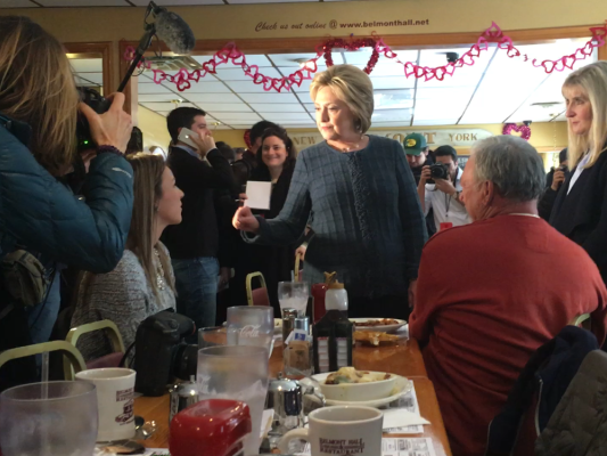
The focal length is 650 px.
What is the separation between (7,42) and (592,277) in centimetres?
149

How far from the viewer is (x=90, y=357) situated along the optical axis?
1746mm

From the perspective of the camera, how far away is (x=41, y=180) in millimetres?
1176

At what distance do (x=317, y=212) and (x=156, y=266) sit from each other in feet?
1.99

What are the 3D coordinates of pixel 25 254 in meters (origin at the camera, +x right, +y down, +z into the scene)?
(-0.61, 0.06, 1.45)

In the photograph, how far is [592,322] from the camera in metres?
1.84

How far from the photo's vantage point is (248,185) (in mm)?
3553

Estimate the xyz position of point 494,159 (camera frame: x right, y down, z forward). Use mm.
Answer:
(526, -190, 1771)

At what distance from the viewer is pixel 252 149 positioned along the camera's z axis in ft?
14.3

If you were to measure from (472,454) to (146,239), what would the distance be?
125 centimetres

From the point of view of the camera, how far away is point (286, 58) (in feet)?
23.7

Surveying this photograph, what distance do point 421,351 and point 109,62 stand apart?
4324 mm

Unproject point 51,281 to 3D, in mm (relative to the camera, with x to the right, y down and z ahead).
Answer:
(-627, 132, 1644)

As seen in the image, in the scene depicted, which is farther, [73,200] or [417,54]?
[417,54]

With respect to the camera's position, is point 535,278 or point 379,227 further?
point 379,227

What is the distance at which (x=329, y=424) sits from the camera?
0.80m

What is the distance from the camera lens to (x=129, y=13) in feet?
17.5

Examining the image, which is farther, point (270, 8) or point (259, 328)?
point (270, 8)

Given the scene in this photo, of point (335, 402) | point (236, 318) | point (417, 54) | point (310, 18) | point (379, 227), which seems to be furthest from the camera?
point (417, 54)

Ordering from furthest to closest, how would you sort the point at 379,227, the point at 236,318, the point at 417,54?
the point at 417,54 → the point at 379,227 → the point at 236,318

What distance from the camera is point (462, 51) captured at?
7016 millimetres

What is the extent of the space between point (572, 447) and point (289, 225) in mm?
1610

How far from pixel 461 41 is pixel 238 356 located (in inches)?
180
